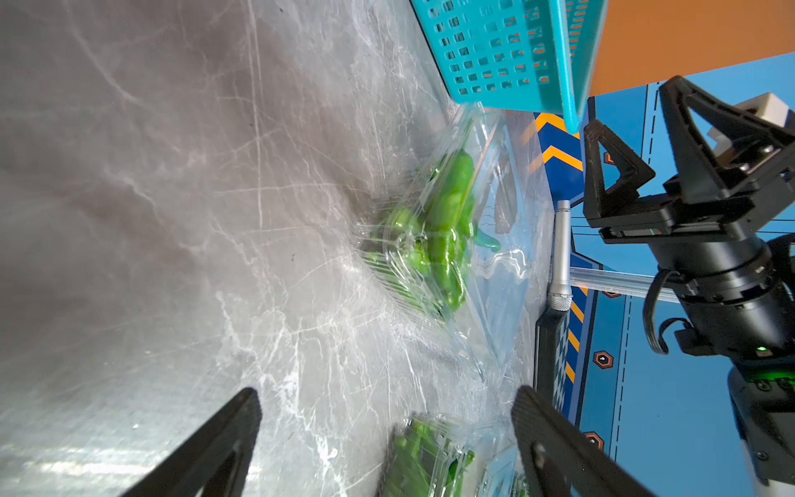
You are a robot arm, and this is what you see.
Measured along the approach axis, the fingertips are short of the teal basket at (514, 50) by 7.0 in.
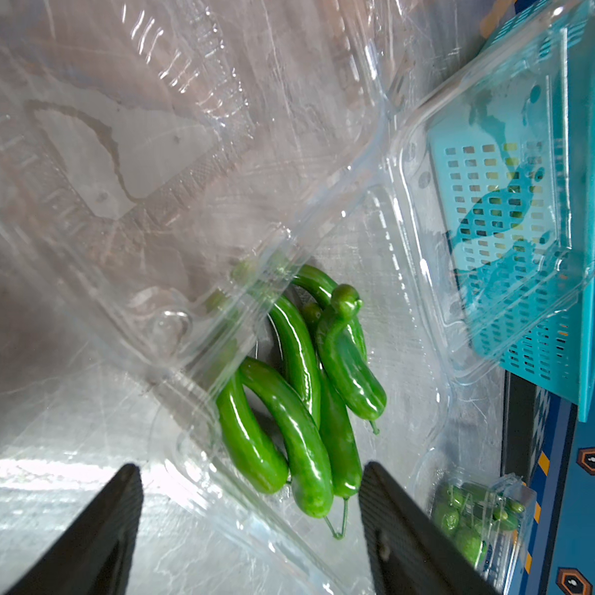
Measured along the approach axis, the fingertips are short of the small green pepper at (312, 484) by 1.4 in.
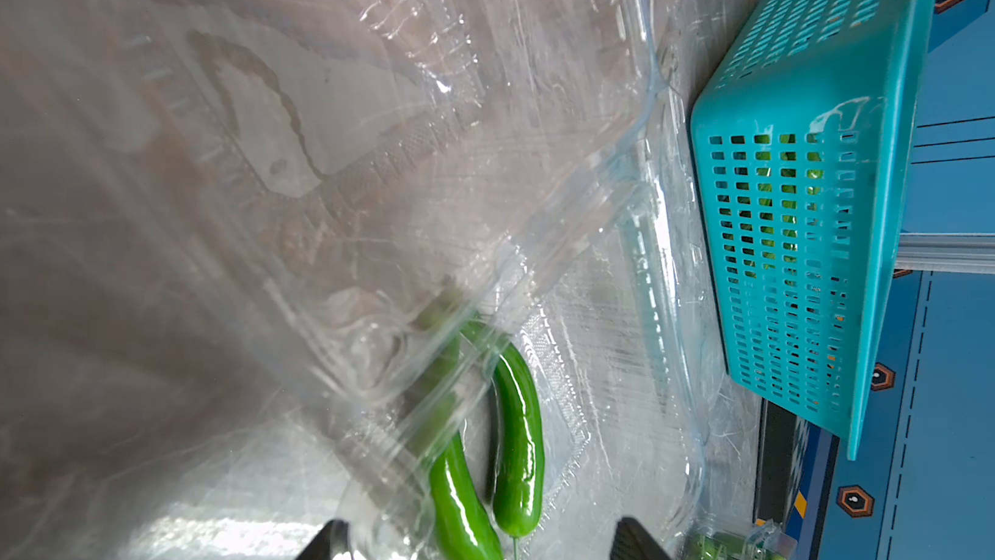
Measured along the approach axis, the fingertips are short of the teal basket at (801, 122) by 7.2 in.
